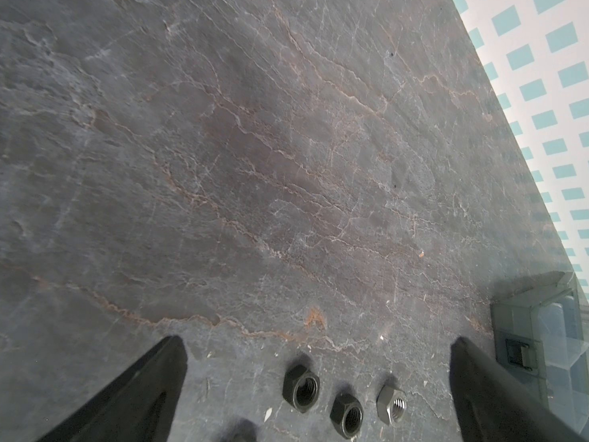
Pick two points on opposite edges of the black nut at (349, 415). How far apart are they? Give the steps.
Actual size ≈ 2.4 cm
Edge pixels: (330, 413), (362, 418)
Apparent size = sqrt((362 - 330)^2 + (418 - 413)^2) = 32 px
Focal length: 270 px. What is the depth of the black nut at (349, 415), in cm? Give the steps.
Distance from the camera = focal length * actual size / apparent size = 270 * 2.4 / 32 = 20.2 cm
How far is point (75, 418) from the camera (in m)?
0.063
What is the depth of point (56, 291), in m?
0.116
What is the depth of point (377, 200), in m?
0.244
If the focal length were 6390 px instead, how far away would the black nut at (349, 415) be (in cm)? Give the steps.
Distance from the camera = focal length * actual size / apparent size = 6390 * 2.4 / 32 = 479.2 cm
